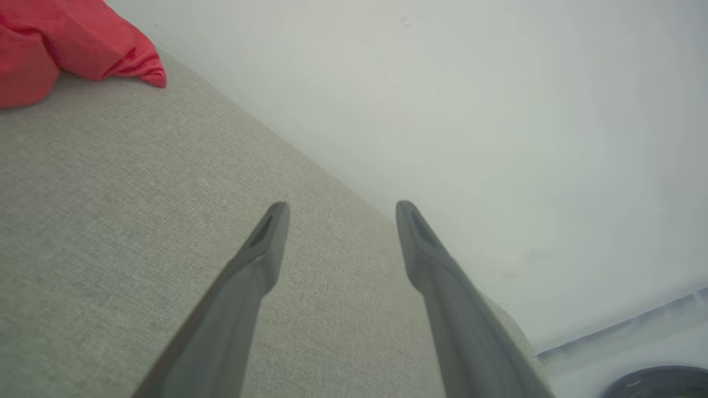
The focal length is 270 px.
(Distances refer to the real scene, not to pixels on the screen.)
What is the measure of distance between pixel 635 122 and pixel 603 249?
1.292 feet

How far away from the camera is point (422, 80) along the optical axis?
560 mm

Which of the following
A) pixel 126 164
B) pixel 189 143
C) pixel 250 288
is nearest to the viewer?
pixel 250 288

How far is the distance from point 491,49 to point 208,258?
60.2 cm

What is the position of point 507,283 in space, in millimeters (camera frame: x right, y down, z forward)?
(503, 304, 859)

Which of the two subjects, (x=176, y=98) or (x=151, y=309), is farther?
(x=176, y=98)

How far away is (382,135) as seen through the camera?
62.5cm

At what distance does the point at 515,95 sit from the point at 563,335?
987 mm

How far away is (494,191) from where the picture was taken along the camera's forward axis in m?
0.688

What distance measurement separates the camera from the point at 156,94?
11.91 inches

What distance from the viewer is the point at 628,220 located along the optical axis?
28.11 inches

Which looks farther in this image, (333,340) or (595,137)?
(595,137)

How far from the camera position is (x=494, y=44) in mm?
521

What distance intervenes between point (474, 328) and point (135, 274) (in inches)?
8.39

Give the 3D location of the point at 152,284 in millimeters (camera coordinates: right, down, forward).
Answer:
(-137, 66, 182)

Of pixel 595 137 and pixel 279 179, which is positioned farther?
pixel 595 137

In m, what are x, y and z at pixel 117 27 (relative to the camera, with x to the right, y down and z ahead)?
(-0.251, -0.174, 0.275)

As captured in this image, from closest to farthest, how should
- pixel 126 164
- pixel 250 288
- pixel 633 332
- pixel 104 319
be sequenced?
pixel 250 288, pixel 104 319, pixel 126 164, pixel 633 332

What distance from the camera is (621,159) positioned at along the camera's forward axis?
627 mm

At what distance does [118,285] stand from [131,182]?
87mm

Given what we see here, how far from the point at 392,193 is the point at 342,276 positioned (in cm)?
42.3

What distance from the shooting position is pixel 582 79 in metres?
0.542

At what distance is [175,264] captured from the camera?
0.198 metres
